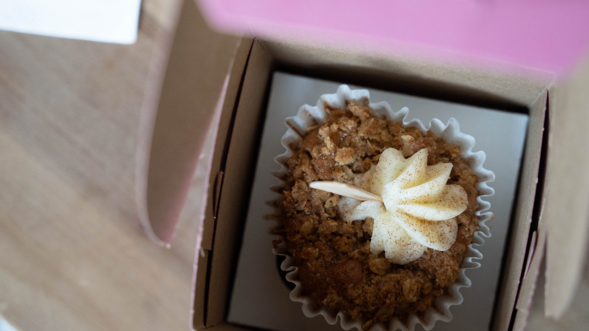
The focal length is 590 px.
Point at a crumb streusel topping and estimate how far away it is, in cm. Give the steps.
Position in the image: (349, 242)
Opposite edges: (336, 110), (391, 319)
Span in pixels = sqrt((391 - 336)**2 + (319 - 110)**2) = 216 px
True span ~ 6.9 cm
Depth = focal length * true span / span in pixels = 590 * 6.9 / 216 = 18.8 cm
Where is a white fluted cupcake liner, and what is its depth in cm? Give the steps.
Position in the image: (481, 212)
Opposite edges: (348, 87), (413, 330)
Span in pixels = sqrt((413 - 348)**2 + (330 - 87)**2) = 252 px
True span ~ 8.2 cm
Depth = focal length * true span / span in pixels = 590 * 8.2 / 252 = 19.2 cm
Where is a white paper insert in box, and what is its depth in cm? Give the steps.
Position in the image: (480, 298)
Opposite edges: (239, 263), (512, 202)
Span in pixels = sqrt((512 - 239)**2 + (263 - 202)**2) = 280 px
True span ~ 9.2 cm
Depth = focal length * true span / span in pixels = 590 * 9.2 / 280 = 19.4 cm
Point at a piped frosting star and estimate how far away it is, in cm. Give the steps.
Position in the image: (403, 205)
Opposite edges: (310, 183), (454, 217)
Span in pixels = sqrt((454 - 310)**2 + (217 - 183)**2) = 148 px
True span ~ 4.5 cm
Depth = focal length * true span / span in pixels = 590 * 4.5 / 148 = 17.9 cm
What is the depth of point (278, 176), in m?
0.198
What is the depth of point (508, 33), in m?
0.109
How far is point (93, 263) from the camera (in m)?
0.192
